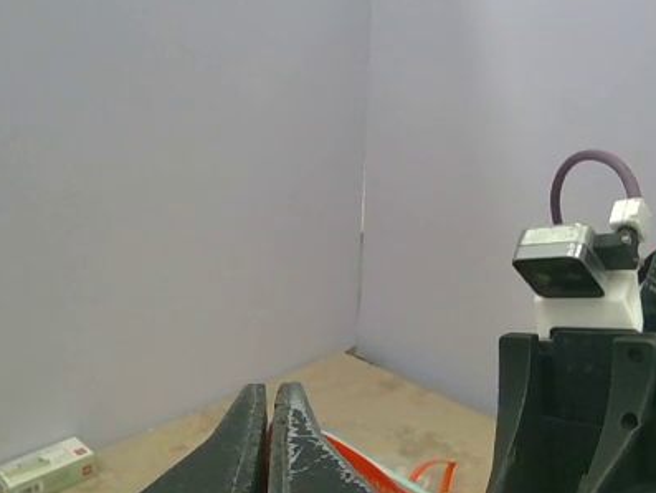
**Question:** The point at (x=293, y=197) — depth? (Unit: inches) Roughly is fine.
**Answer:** 41 in

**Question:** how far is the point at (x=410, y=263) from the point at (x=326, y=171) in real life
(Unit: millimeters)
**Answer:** 214 mm

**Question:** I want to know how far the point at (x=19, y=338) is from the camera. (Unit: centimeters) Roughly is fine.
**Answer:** 77 cm

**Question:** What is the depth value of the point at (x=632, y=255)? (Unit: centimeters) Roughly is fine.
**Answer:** 33 cm

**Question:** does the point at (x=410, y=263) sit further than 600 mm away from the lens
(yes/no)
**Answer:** yes

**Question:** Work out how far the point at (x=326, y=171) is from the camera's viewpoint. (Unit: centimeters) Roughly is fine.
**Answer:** 109 cm

